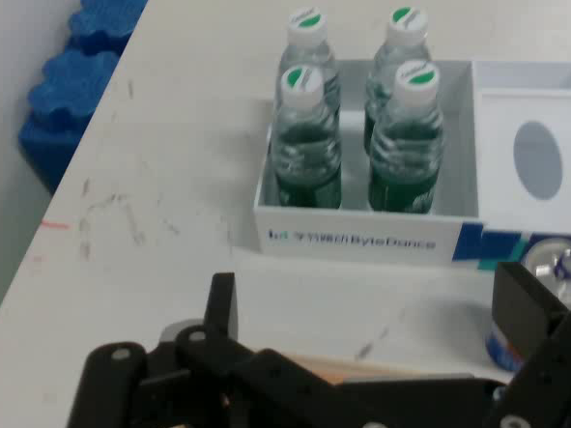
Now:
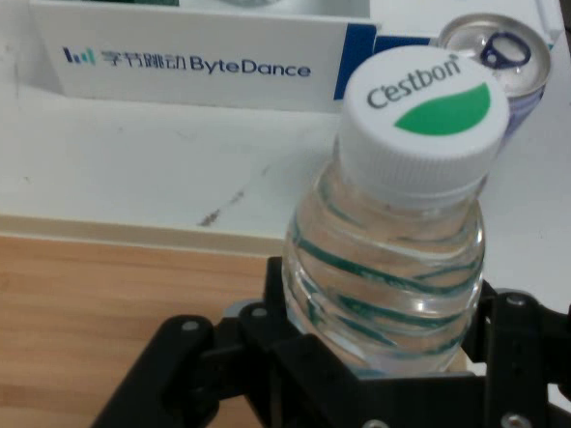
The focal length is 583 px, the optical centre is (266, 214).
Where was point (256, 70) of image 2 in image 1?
[396, 243]
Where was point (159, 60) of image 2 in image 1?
[330, 237]
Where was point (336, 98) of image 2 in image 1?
[454, 259]
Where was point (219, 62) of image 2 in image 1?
[371, 239]
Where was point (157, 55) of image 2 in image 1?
[329, 235]
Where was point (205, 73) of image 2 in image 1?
[360, 245]
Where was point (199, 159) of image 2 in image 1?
[356, 303]
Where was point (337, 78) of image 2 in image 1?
[454, 250]
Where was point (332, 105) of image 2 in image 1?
[451, 264]
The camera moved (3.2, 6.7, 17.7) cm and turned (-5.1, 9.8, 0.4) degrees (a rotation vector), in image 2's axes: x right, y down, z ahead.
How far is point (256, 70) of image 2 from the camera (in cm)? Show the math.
Same point in image 1: (396, 243)
Lens distortion: small
Without the rotation = (396, 243) rotated by (5.1, -9.8, -0.4) degrees = (294, 190)
Shift in y = 190 - 70 = 120 px
Pixels from centre = 190 - 214 = -24 px
Depth = (focal length · move down - pixels from centre · move ahead) / shift = (583 · 6.7 - (-24) · 17.7) / 120 = (3906.1 - (-424.8)) / 120 = 4330.9 / 120 = 36.1 cm
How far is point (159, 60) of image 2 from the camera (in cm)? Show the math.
Same point in image 1: (330, 237)
Lens distortion: small
Without the rotation = (330, 237) rotated by (5.1, -9.8, -0.4) degrees = (230, 185)
Shift in y = 185 - 60 = 125 px
Pixels from centre = 185 - 214 = -29 px
Depth = (focal length · move down - pixels from centre · move ahead) / shift = (583 · 6.7 - (-29) · 17.7) / 125 = (3906.1 - (-513.3)) / 125 = 4419.4 / 125 = 35.4 cm
